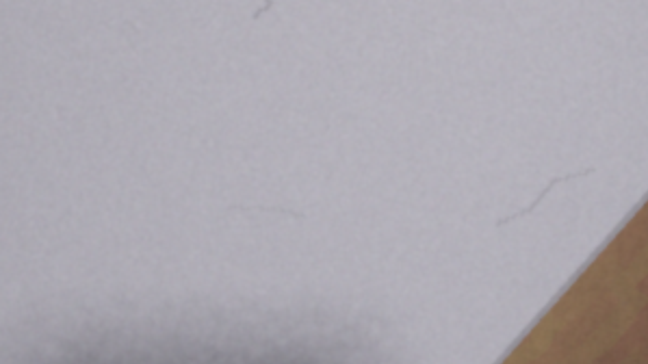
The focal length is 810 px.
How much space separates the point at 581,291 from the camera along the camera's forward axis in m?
0.884

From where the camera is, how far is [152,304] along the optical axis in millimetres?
133

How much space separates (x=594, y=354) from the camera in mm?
899

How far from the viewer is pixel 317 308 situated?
0.132m
